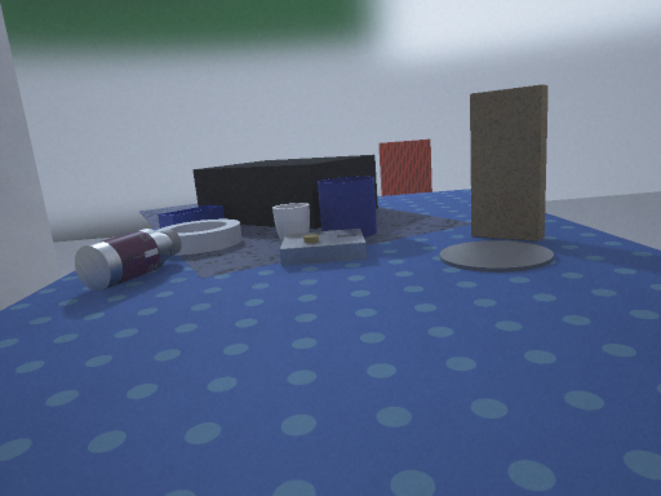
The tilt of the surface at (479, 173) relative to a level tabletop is 90 deg.
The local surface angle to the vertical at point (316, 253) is 1 deg.
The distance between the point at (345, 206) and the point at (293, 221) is 0.067 m.
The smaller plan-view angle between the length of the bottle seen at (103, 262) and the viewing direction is 23 deg.
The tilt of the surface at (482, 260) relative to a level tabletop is 0 deg.
